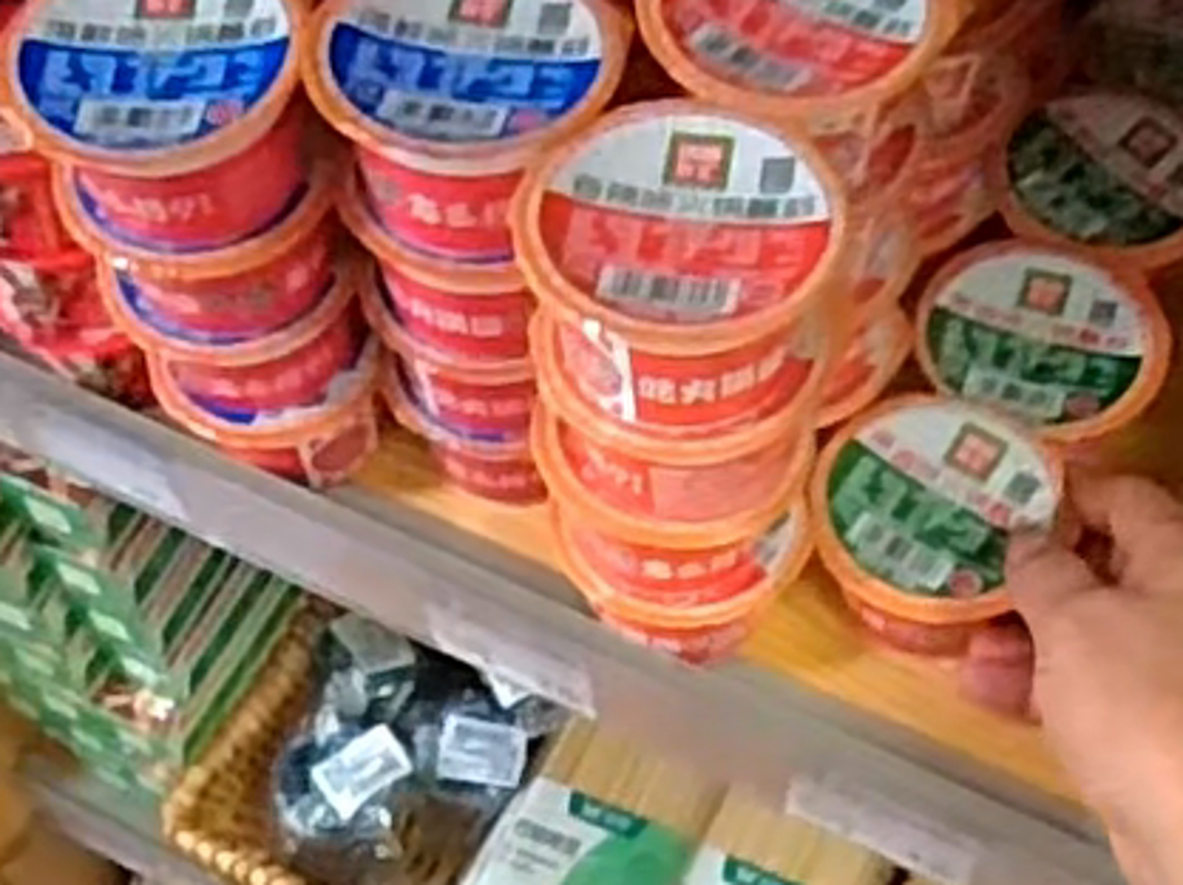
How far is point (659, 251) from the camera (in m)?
0.38
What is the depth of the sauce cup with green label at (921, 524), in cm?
51.4
